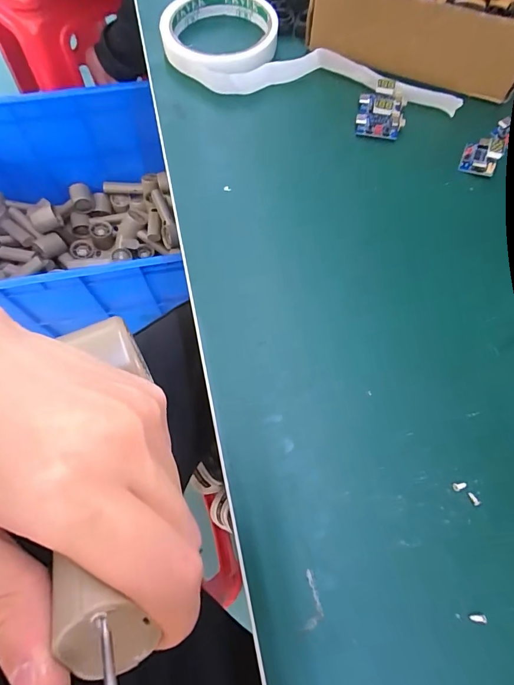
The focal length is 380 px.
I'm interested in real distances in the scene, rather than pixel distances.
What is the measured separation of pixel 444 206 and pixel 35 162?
3.302ft

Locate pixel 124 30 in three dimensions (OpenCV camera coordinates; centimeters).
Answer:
(-28.9, -67.7, 82.9)

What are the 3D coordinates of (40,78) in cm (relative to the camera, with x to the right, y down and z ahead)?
(-52.9, -64.4, 93.1)

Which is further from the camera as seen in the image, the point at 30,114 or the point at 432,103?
the point at 30,114

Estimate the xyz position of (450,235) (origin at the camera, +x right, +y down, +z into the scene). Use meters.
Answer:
(0.127, -0.071, 0.252)

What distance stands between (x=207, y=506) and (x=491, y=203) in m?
0.622

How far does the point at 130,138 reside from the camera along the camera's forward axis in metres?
0.917

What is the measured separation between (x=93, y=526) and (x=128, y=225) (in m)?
0.994

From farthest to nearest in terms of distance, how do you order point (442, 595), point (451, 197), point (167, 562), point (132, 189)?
point (132, 189) > point (451, 197) > point (442, 595) > point (167, 562)

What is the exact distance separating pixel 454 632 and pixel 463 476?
0.066 metres

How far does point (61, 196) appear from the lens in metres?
1.008

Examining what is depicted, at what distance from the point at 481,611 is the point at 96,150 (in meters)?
1.080

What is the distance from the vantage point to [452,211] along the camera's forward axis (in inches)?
10.09

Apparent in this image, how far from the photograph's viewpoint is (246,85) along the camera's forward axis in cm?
29.0

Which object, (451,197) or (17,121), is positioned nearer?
(451,197)

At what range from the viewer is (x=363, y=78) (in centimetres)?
29.3

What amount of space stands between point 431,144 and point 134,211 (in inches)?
34.85

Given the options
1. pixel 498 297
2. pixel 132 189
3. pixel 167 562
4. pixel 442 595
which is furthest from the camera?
pixel 132 189

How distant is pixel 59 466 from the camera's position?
102 millimetres

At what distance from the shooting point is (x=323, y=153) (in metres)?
0.280

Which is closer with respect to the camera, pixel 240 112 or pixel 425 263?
pixel 425 263

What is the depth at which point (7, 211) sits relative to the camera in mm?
946

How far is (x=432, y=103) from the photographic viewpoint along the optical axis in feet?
0.920
